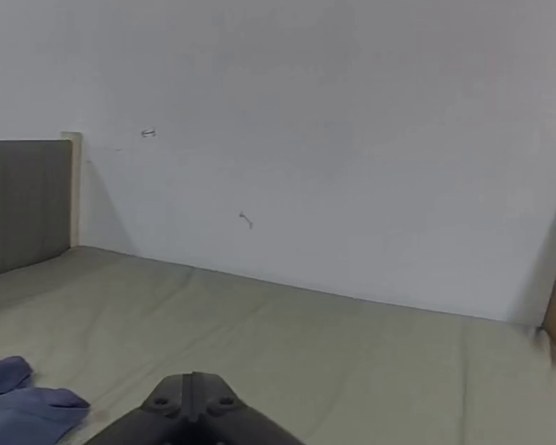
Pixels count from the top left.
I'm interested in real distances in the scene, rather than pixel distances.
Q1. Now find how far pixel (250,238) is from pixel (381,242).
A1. Best guess: 37 cm.

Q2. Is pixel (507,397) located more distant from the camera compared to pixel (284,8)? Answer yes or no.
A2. No

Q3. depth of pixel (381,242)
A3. The depth is 110 cm.

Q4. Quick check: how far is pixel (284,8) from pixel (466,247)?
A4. It comes to 83 cm.

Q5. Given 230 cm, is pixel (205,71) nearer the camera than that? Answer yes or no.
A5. Yes

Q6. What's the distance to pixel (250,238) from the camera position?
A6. It's roughly 117 cm from the lens.

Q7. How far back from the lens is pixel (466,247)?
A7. Depth: 106 cm.

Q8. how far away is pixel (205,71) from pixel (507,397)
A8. Around 110 cm.

